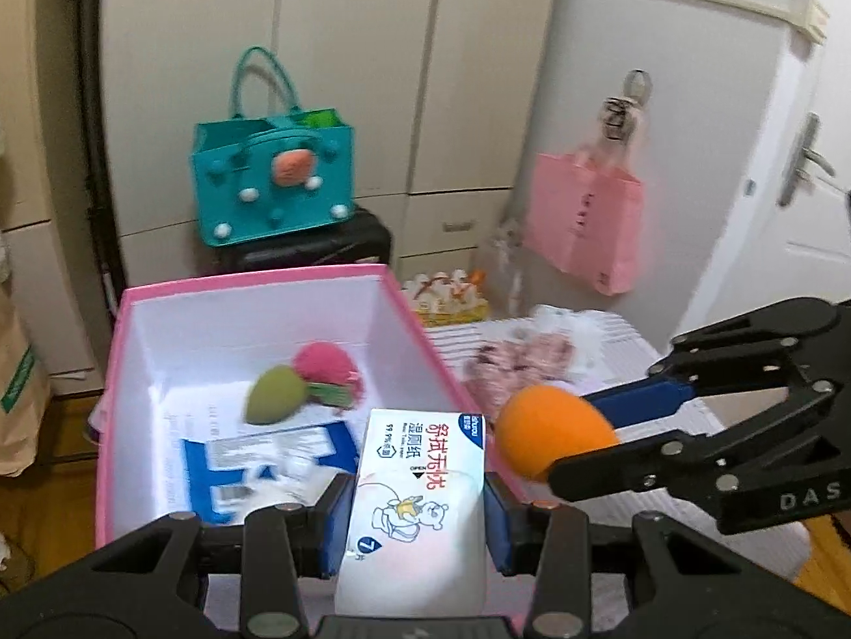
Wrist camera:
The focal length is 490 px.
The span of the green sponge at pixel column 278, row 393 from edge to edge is 3.8 cm.
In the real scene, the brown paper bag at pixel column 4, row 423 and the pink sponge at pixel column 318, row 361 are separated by 85.4 cm, point to point.
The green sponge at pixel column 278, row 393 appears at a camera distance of 37.0 cm.
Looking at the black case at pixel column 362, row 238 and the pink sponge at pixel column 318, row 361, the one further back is the black case.
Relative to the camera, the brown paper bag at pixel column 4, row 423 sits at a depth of 73.2 cm.
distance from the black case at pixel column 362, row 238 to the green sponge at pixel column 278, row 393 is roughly 64.9 cm
